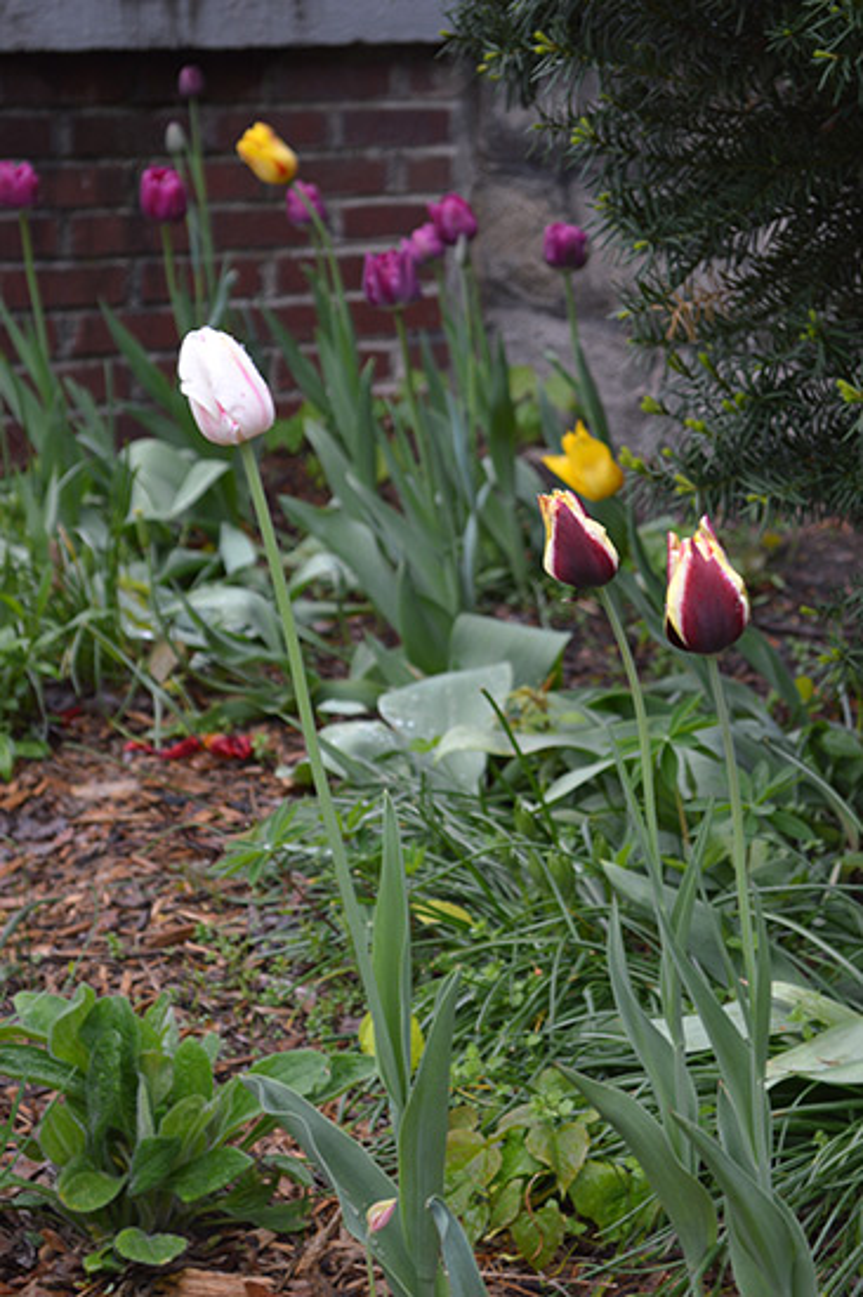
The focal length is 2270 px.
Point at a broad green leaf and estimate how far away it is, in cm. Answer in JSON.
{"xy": [659, 1166], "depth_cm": 133.2}
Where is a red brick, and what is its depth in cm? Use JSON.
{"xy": [333, 78], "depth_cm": 342.1}
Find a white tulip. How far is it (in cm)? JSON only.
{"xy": [222, 387], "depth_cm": 127.1}
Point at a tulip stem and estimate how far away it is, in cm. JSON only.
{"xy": [312, 725], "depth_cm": 130.8}
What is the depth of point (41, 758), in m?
2.324
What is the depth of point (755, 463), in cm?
189.1
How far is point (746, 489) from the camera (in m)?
1.906
